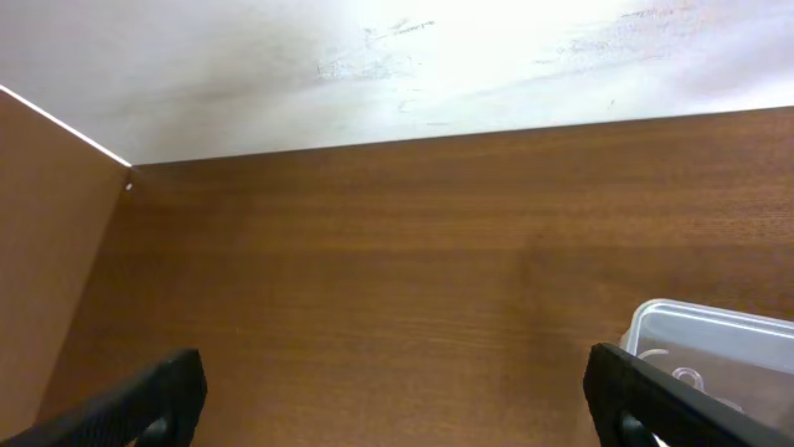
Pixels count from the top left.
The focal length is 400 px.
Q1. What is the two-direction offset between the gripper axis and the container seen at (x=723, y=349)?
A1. 271mm to the right / 167mm down

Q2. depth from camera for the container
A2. 331mm

